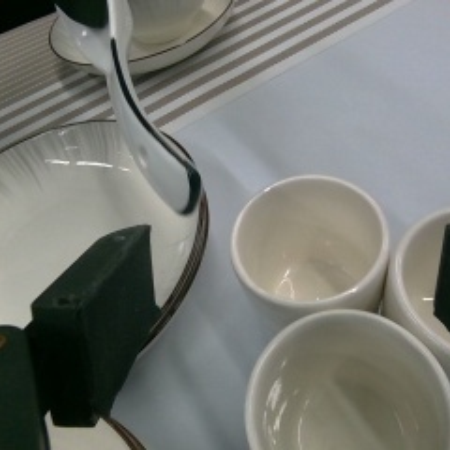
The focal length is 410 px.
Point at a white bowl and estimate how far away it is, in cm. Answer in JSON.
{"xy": [349, 390], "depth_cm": 17.9}
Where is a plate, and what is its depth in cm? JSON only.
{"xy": [59, 192], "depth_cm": 27.4}
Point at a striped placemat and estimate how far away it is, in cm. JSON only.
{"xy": [0, 92], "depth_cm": 39.3}
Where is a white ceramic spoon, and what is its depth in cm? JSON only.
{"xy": [98, 25], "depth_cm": 16.3}
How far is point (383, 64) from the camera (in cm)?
32.1
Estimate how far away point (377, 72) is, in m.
0.32
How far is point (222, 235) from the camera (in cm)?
25.0
